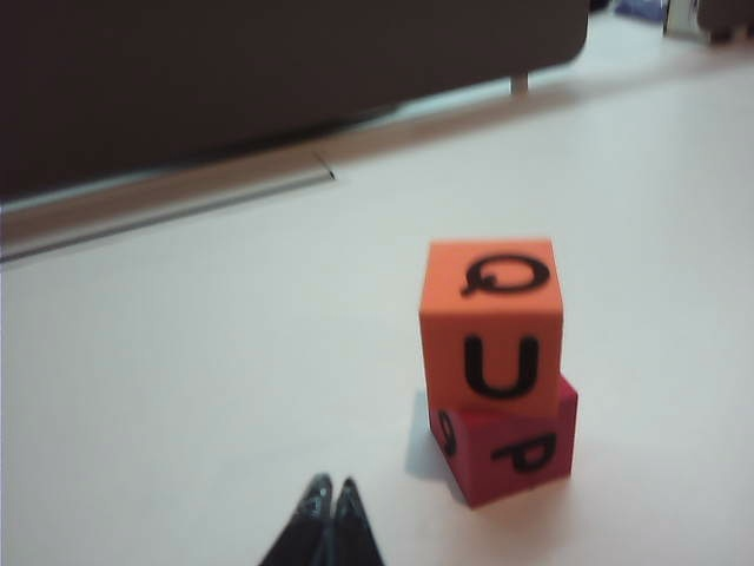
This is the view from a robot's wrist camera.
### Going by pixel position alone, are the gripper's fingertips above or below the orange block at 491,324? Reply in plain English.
In the image, the gripper's fingertips are below the orange block at 491,324.

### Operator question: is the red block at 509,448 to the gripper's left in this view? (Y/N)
N

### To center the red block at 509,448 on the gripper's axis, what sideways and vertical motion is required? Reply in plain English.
In the tool frame, pointing the fingers straight at the red block at 509,448 calls for a shift of 61 mm right and 93 mm down.

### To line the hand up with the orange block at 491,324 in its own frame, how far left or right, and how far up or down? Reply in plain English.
In the gripper's own frame, pointing the fingers straight at the orange block at 491,324 calls for a shift of 47 mm right and 30 mm down.

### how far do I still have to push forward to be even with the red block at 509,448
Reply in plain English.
Moving straight along its axis, the tool tip reaches the level of the red block at 509,448 after 102 mm.

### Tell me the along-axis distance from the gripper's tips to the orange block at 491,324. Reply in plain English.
The fingertips would come level with the orange block at 491,324 after a forward move of 101 mm.

